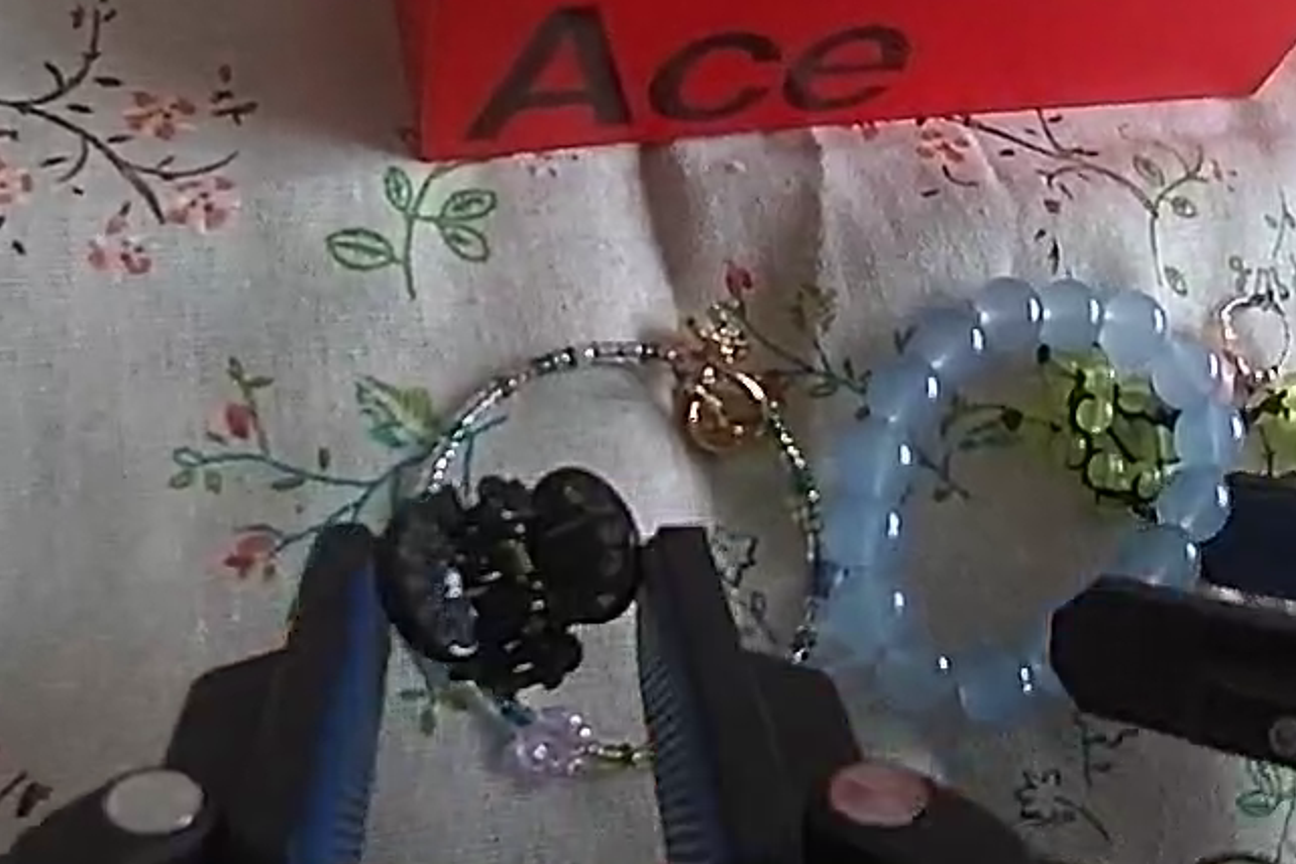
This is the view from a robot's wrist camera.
- Direction in the image for moving the dark charm at column 483, row 584 to the red box at column 618, row 9? Answer up or down.
- up
- Would getting the red box at column 618, row 9 to the dark charm at column 483, row 584 involve moving it closer to the camera or farther from the camera?
- closer
- Is a finger opening of 2 inches too small for the dark charm at column 483, row 584? Return a boolean.
- false
